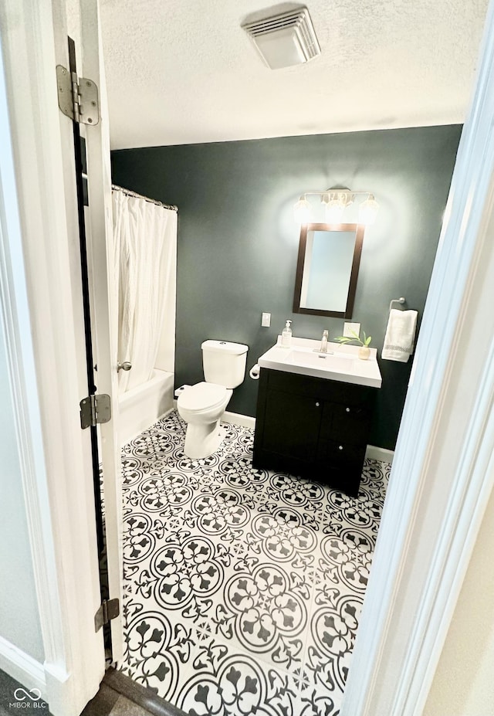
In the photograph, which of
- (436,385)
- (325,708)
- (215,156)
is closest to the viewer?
(436,385)

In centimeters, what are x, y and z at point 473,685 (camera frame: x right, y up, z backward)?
(42, -60, -56)

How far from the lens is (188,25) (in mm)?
1215

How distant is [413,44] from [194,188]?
1.71 metres

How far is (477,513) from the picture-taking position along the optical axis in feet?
1.56

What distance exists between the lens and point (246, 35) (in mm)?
1251

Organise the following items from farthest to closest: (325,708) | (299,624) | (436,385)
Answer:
(299,624), (325,708), (436,385)

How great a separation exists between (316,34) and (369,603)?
1.91 meters

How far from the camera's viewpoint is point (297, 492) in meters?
2.05

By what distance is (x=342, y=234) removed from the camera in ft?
7.30

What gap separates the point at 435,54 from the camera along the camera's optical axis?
4.24ft

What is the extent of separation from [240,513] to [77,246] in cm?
169

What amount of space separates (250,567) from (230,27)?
2378 mm

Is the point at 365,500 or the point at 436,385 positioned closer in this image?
the point at 436,385

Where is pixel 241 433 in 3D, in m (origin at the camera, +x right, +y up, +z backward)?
(-0.05, -0.68, -2.75)

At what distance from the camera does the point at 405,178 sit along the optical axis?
2025 millimetres

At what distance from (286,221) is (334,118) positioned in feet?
2.19

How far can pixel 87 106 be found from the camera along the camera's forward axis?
0.68m

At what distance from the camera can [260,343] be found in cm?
261

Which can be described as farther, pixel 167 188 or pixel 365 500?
pixel 167 188

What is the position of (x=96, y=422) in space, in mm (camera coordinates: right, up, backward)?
(-418, -178, -851)

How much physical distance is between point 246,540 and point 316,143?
8.50 feet

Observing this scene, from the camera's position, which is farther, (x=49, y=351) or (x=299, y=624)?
(x=299, y=624)
